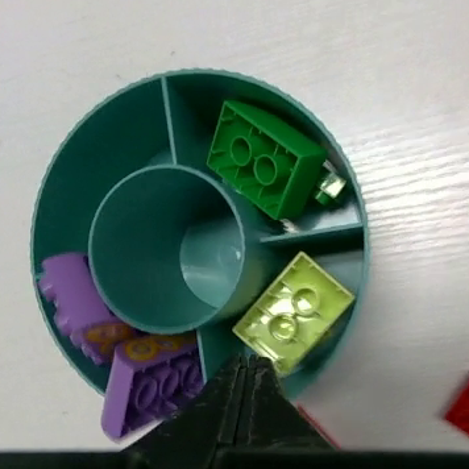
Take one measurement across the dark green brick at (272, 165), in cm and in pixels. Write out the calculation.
Real span ≈ 5.3 cm
Edge pixels: (216, 127), (314, 194)
Span in the image = √((314 - 216)² + (194 - 127)²) = 119 px
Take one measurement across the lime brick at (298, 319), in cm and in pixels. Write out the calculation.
Real span ≈ 3.4 cm
Edge pixels: (265, 289), (322, 340)
Span in the image = √((322 - 265)² + (340 - 289)²) = 76 px
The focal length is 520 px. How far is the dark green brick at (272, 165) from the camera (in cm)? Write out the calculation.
Depth = focal length × real span / span in the image = 520 × 5.3 / 119 = 23.2 cm
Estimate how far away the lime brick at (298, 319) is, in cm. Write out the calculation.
Depth = focal length × real span / span in the image = 520 × 3.4 / 76 = 23.3 cm
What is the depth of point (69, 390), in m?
0.34
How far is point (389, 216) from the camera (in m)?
0.29
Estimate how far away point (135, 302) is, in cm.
20.9
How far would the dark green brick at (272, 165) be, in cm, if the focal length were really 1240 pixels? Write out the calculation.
Depth = focal length × real span / span in the image = 1240 × 5.3 / 119 = 55.2 cm
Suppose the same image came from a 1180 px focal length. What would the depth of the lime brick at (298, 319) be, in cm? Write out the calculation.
Depth = focal length × real span / span in the image = 1180 × 3.4 / 76 = 52.8 cm
